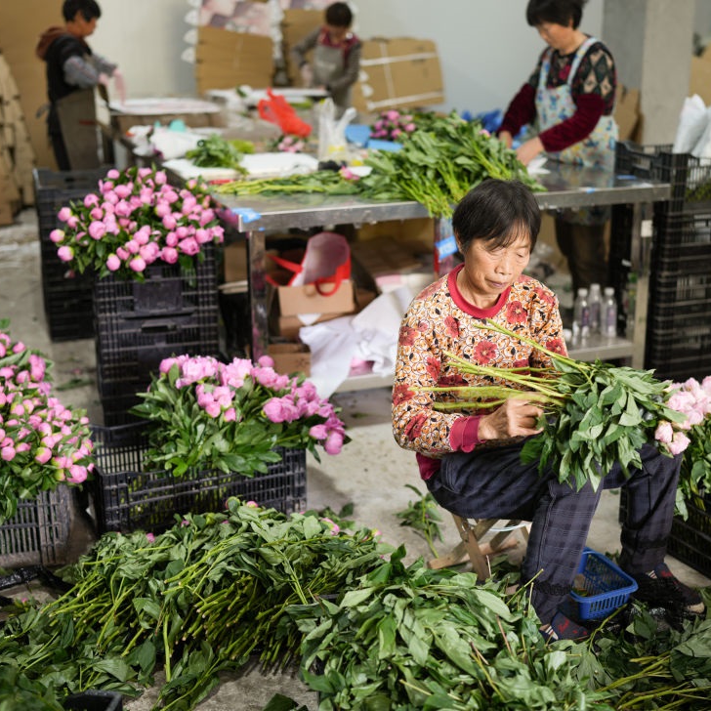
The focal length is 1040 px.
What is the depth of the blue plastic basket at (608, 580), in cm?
303.1
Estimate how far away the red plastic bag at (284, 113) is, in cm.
551.2
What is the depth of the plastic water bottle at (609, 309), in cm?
490.6
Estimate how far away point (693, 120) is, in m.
4.88
